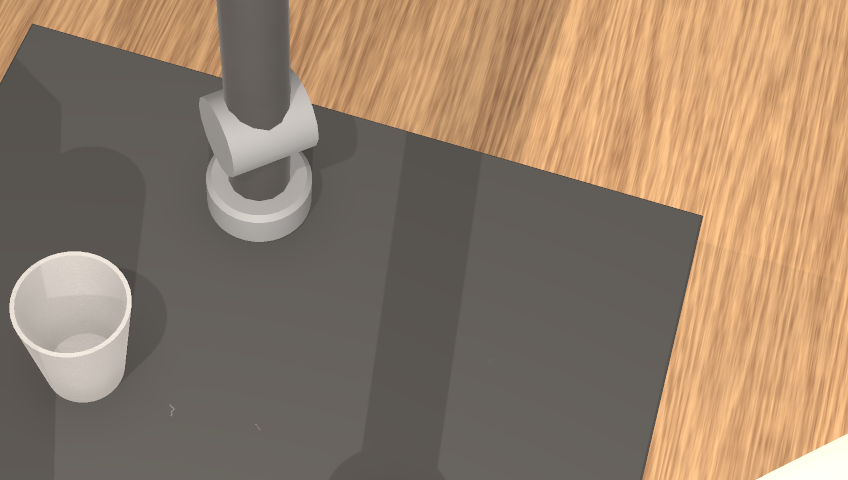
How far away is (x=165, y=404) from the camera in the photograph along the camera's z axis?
1.10m

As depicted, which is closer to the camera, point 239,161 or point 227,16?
point 227,16

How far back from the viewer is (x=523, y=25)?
2.34m

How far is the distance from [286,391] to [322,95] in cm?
118.1

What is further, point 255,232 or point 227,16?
point 255,232

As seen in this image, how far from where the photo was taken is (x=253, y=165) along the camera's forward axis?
1088 mm

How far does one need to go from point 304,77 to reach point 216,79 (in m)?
1.03

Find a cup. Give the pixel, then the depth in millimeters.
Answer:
(74,321), 1103 millimeters

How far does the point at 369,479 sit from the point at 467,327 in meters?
0.14

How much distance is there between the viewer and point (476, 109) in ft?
7.41

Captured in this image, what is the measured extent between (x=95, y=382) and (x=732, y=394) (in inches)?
46.55

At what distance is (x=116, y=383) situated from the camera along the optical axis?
3.595 feet

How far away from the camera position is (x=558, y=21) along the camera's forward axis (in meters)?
2.35

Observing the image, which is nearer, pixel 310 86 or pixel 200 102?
pixel 200 102

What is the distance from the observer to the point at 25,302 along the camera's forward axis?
3.428 ft

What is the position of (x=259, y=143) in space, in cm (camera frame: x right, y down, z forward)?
(-11.1, -6.5, 107.4)

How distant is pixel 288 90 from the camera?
1061 millimetres

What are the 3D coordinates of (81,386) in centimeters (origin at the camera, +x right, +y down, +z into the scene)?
(-22.9, 9.8, 106.3)
